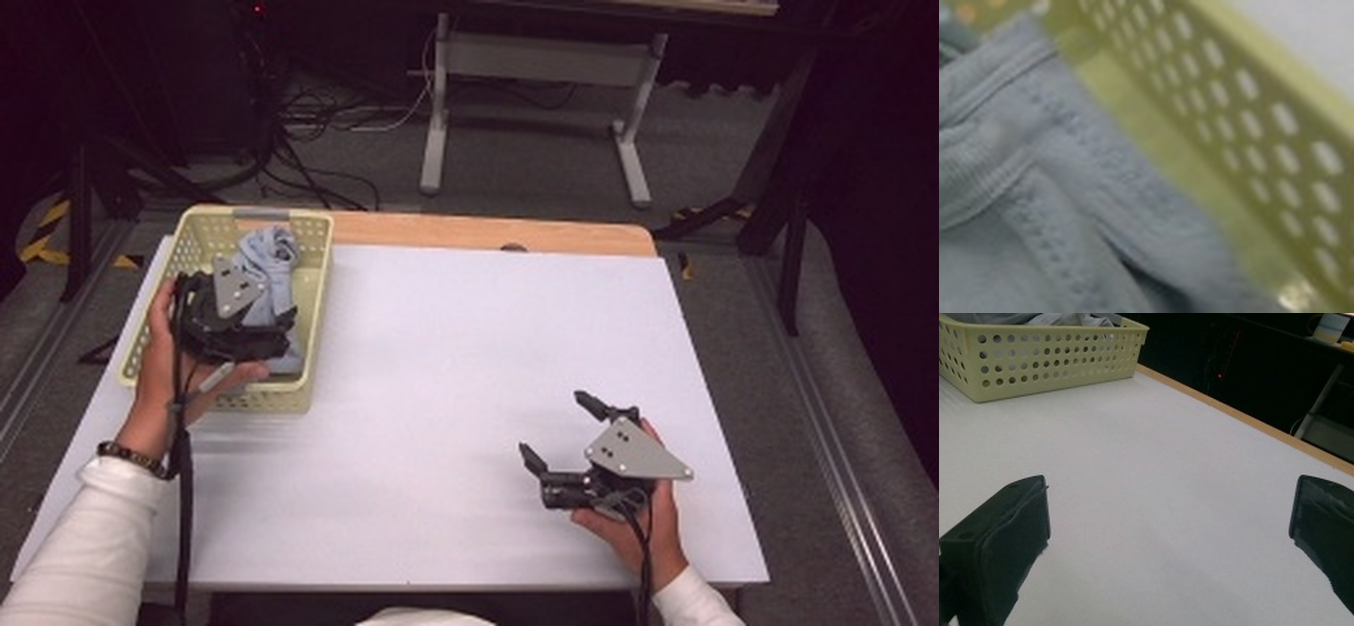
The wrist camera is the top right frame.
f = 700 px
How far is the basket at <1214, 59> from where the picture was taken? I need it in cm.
about 19 cm

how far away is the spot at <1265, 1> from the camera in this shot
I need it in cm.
about 30 cm

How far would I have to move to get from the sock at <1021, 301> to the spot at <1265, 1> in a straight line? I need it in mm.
about 203 mm

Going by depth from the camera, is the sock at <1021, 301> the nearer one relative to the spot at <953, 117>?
yes

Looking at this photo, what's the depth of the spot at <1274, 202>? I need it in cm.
about 21 cm

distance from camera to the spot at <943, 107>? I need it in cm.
about 17 cm

